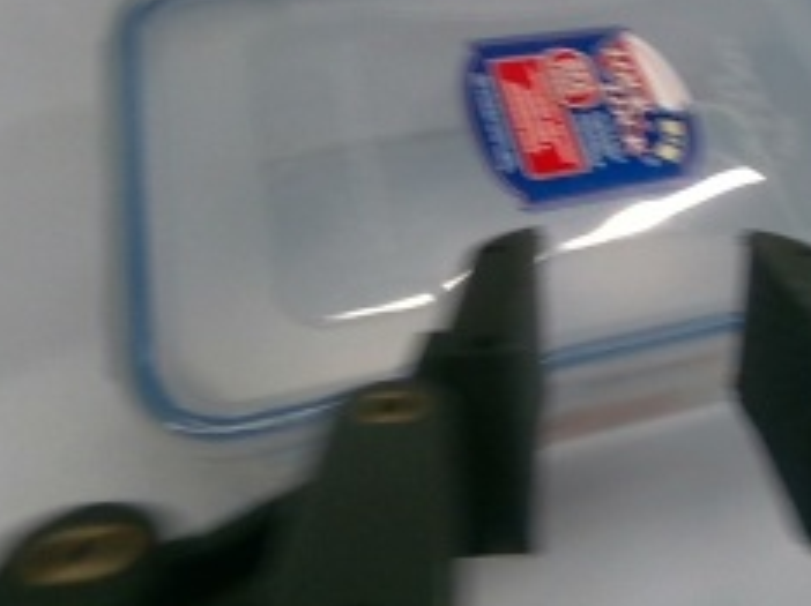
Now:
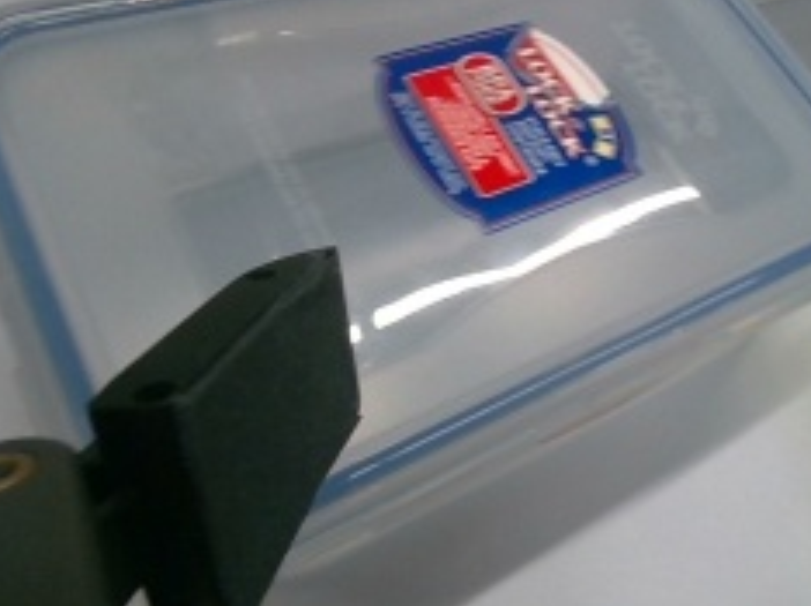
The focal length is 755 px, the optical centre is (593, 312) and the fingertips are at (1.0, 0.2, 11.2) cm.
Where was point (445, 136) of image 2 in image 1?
[510, 119]
